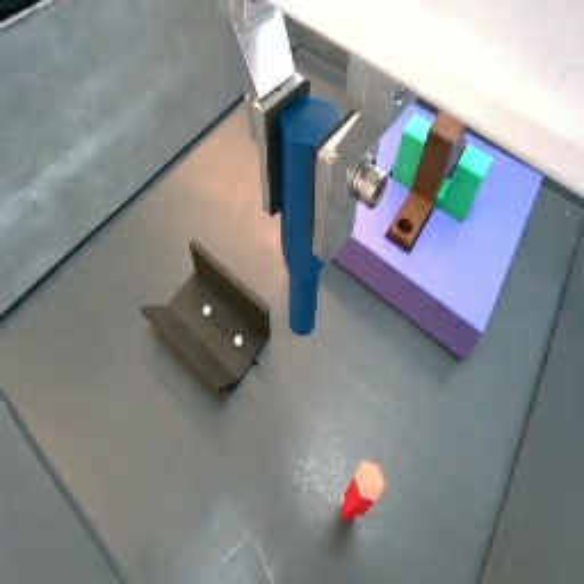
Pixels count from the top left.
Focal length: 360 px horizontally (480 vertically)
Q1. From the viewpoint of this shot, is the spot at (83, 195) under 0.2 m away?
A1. No

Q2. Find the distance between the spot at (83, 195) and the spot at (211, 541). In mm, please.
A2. 372 mm

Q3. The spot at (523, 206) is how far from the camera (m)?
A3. 0.450 m

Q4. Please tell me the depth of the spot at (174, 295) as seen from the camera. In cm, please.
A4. 44.4 cm

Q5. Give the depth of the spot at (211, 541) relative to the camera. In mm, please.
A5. 336 mm

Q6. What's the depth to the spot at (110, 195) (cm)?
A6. 49.9 cm

